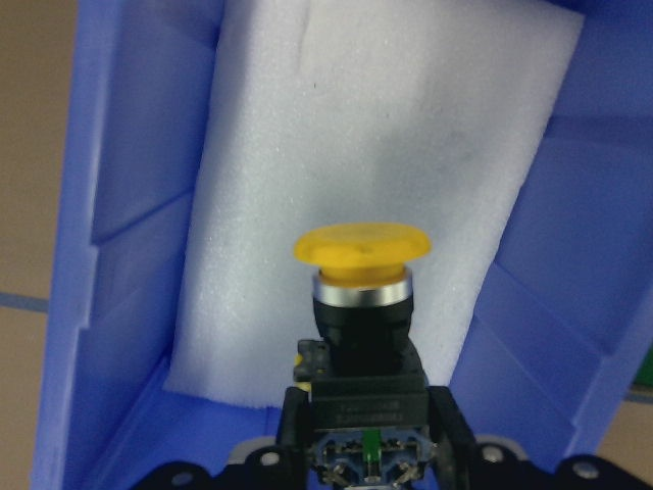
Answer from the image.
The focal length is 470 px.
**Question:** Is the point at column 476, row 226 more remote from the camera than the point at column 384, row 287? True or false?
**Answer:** True

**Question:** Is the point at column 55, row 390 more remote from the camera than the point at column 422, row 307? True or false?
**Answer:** False

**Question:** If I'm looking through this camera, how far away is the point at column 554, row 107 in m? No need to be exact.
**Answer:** 0.25

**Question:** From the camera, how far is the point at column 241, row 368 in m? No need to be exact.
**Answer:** 0.28

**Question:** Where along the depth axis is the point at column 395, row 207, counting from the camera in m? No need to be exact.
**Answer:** 0.26

